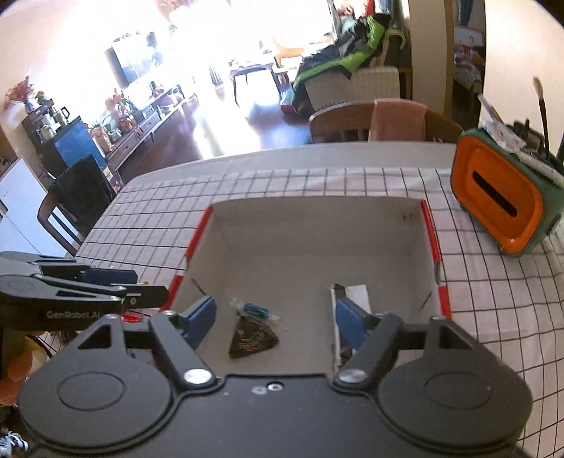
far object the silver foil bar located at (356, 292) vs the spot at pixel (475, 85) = The spot at pixel (475, 85).
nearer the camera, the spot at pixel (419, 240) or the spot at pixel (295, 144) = The spot at pixel (419, 240).
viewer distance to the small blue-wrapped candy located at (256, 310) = 32 cm.
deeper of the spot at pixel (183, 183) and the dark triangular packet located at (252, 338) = The spot at pixel (183, 183).
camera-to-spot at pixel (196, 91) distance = 375 cm.
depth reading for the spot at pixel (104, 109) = 225 cm.
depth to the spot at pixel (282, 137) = 229 cm.
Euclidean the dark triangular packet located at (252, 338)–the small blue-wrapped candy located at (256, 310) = 4 cm.
